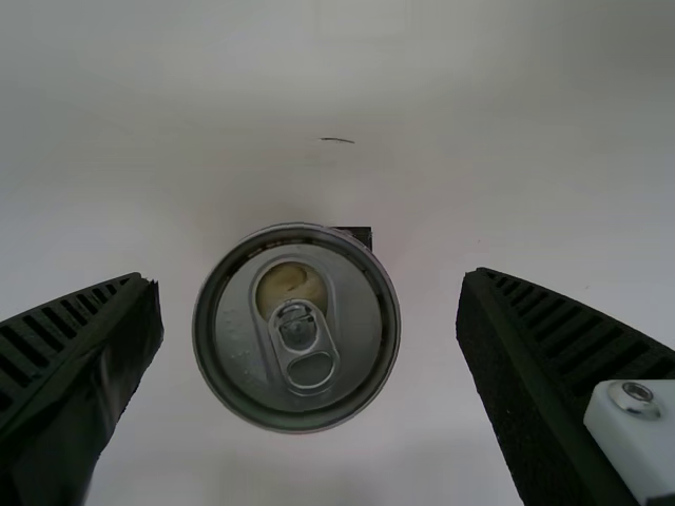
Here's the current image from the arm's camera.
> Please estimate how far the surface at (406, 462) lies from the surface at (435, 78). (Unit: meters)
0.245 m.
> Tell me the distance from the viewpoint to the surface at (271, 480). (Unit: meters)
0.253 m.
> Tell me the distance between the camera and the surface at (46, 58). (Unit: meters)
0.263 m.
> Camera-to-surface at (390, 438) range, in meters?
0.255 m.
> I'd like the distance from the camera to the surface at (543, 31). (Unit: meters)
0.270 m.
> How far is the surface at (271, 480) away from the surface at (543, 31), in meters?
0.338 m.
> What is the direct line distance between the surface at (46, 58) and the surface at (360, 125), in meters?
0.207 m.
